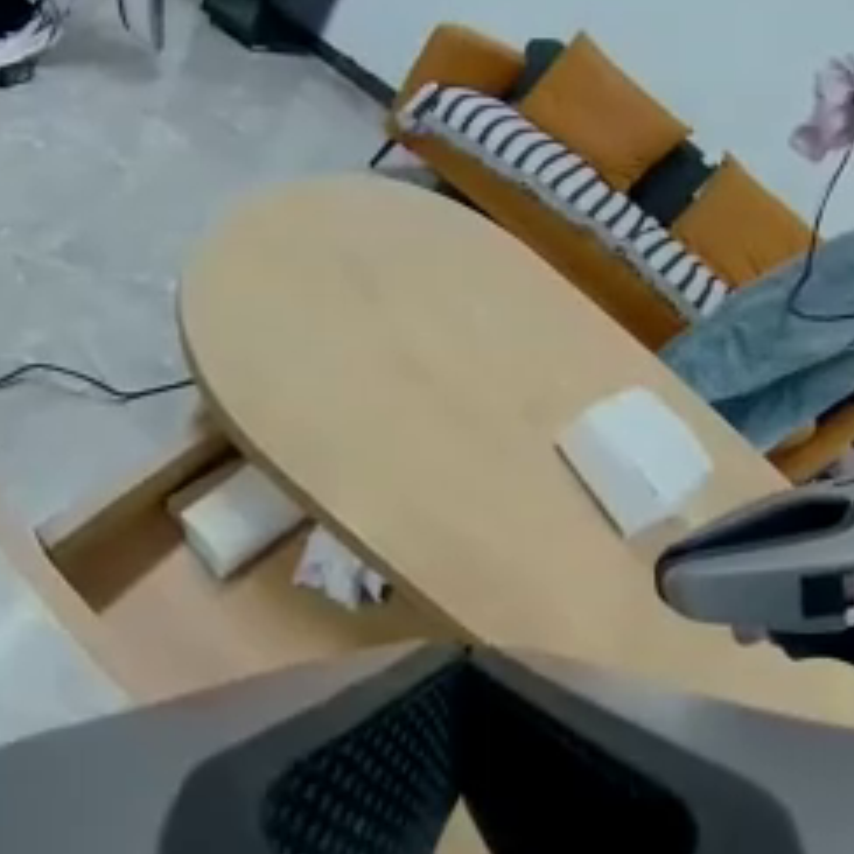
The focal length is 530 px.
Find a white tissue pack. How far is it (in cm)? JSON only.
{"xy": [638, 453], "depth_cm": 38.0}
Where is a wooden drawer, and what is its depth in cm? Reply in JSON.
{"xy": [120, 565], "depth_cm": 28.9}
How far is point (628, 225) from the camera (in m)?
1.440
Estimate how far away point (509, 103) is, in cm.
178.5
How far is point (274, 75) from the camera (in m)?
1.815
